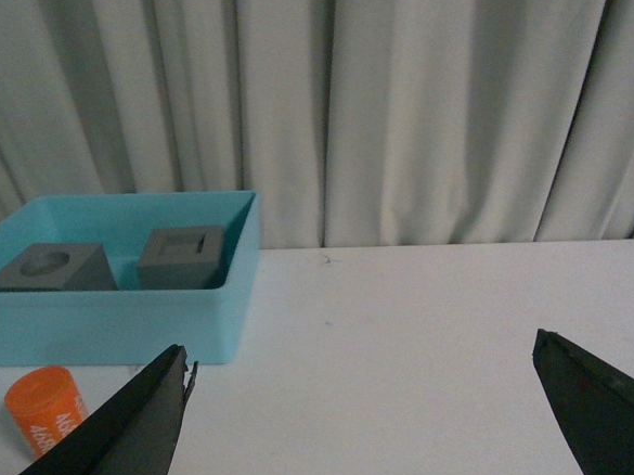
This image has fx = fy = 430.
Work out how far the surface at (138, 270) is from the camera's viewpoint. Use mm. 477mm.
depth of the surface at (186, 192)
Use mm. 614mm.
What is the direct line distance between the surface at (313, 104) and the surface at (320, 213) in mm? 159mm.
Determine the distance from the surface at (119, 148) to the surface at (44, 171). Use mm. 109mm.
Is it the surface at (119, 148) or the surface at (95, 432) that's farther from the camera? The surface at (119, 148).
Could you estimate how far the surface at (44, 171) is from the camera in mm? 593mm.
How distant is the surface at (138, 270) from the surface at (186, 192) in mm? 171mm.
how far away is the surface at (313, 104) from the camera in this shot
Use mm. 559mm.
